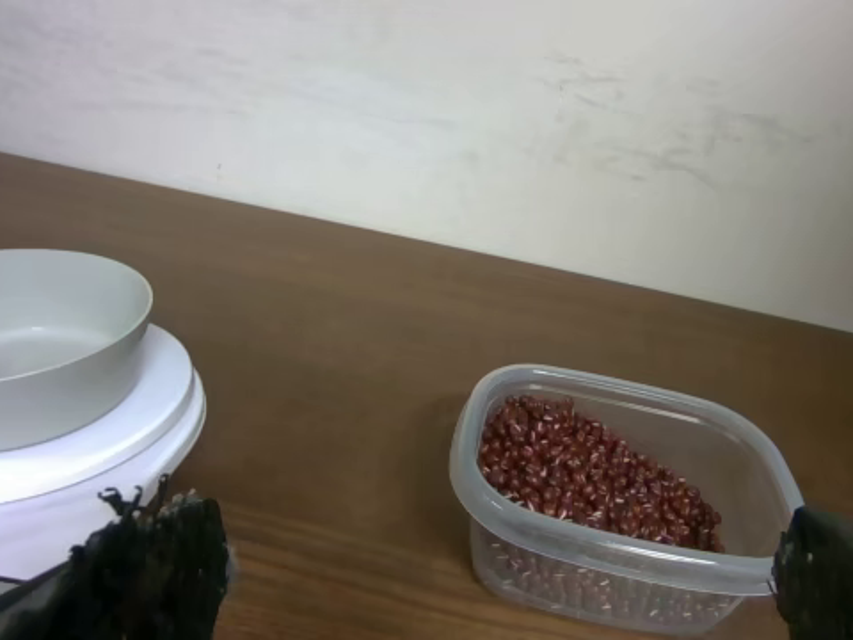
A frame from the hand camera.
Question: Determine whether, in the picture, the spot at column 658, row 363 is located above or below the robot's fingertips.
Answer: Above.

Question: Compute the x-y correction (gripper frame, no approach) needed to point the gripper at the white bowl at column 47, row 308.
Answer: Left by 25.4 centimeters, down by 5.3 centimeters.

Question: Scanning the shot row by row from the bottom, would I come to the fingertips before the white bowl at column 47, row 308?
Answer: Yes.

